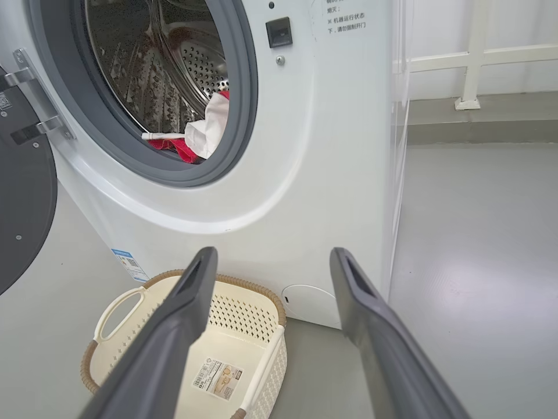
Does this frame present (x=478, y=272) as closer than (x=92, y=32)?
No

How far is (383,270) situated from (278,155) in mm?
195

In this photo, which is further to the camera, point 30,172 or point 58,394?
point 58,394

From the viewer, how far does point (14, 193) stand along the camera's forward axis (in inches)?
15.63

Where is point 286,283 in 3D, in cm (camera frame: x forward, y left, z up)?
(45.4, -1.0, -11.6)

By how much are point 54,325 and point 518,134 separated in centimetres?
130.5

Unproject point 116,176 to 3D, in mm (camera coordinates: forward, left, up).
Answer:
(471, 279, 58)

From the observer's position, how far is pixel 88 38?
0.409 metres

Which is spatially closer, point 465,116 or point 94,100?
point 94,100

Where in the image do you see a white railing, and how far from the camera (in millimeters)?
(475, 59), 810 millimeters

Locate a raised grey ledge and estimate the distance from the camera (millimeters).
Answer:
[531, 116], 794 millimeters

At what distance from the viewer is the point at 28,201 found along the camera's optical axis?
41.4cm

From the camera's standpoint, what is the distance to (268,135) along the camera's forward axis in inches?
12.64

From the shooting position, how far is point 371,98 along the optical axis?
242 millimetres

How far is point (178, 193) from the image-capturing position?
0.444 metres

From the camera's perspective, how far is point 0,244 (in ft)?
1.303

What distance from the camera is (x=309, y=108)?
272 mm

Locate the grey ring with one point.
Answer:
[244,116]

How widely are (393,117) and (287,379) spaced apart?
1.347 feet

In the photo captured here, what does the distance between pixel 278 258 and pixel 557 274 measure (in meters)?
0.491
